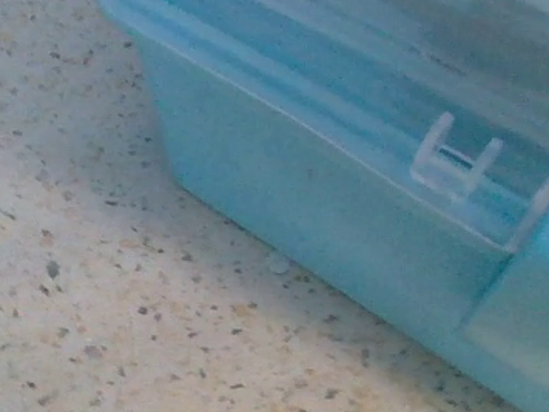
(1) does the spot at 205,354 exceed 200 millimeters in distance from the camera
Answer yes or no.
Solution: no
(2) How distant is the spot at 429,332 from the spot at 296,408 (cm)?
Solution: roughly 3.8 centimeters
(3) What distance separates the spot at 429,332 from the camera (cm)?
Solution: 14.9 centimeters from the camera.
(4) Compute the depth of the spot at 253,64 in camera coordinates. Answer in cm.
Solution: Estimated at 12.5 centimeters.
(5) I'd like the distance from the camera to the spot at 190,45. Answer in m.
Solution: Roughly 0.129 meters.
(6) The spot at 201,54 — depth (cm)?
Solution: Close to 12.7 centimeters.
